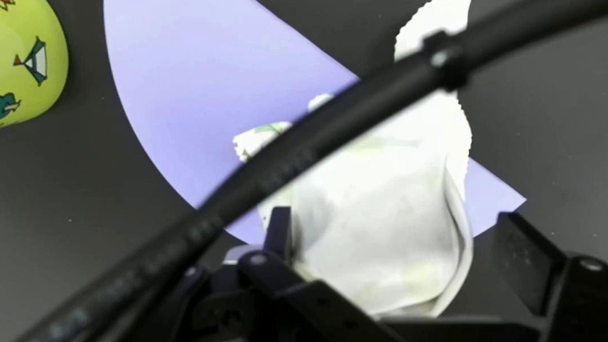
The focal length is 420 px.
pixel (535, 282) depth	13 centimetres
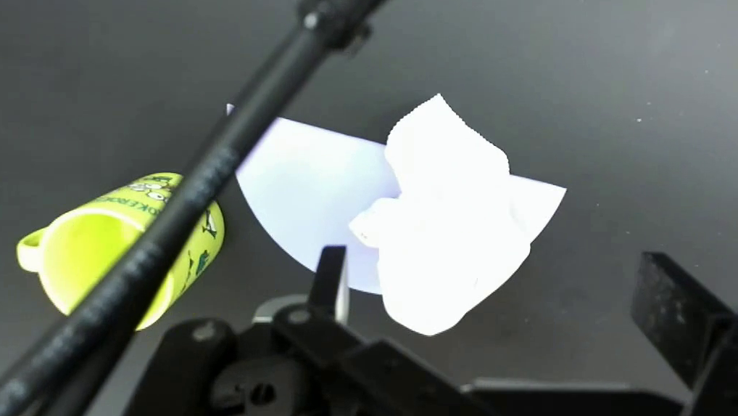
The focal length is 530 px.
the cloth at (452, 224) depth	37 centimetres
